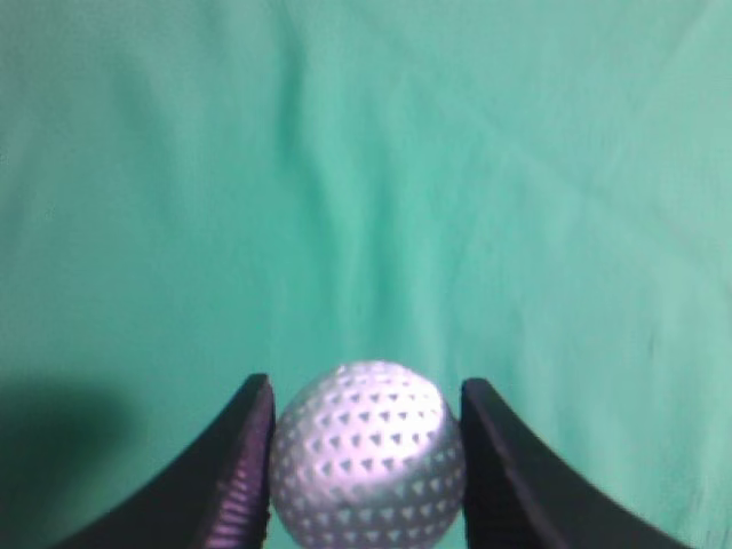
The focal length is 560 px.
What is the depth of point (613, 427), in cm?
25.6
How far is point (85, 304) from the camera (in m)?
0.264
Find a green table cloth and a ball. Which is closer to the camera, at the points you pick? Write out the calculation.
Green table cloth: at (455, 189), depth ≈ 27.0 cm
Ball: at (367, 458), depth ≈ 9.6 cm
Depths: 9.6 < 27.0
Answer: ball
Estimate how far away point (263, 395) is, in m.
0.104
